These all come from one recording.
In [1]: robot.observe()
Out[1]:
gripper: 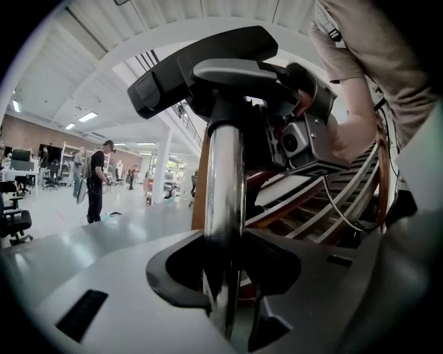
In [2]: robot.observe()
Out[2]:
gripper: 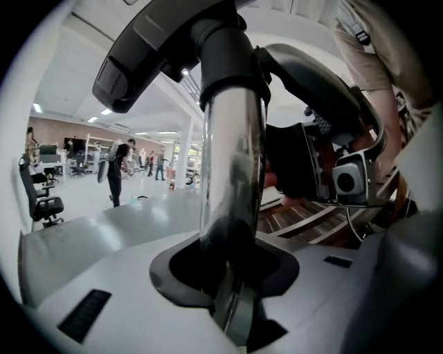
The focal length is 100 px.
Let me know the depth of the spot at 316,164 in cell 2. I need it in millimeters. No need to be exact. 110 millimeters
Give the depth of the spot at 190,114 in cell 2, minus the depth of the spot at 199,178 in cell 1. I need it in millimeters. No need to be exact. 2478 millimeters
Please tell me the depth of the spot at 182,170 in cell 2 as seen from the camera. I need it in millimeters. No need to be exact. 3185 millimeters
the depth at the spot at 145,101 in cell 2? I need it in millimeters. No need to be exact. 2270 millimeters
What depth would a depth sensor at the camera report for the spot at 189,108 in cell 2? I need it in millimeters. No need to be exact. 2731 millimeters
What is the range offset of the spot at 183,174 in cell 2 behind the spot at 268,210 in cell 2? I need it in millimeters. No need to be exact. 2727 millimeters
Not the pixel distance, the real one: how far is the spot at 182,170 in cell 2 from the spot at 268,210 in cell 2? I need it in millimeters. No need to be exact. 3068 millimeters
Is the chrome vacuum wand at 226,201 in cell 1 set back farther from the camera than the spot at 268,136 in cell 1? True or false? False
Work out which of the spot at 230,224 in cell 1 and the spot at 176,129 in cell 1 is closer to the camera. The spot at 230,224 in cell 1
